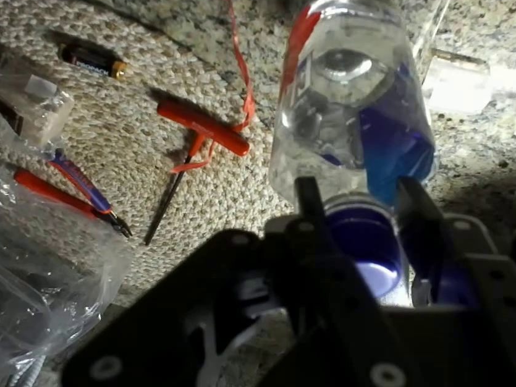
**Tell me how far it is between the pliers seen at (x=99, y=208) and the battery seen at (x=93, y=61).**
18.1 centimetres.

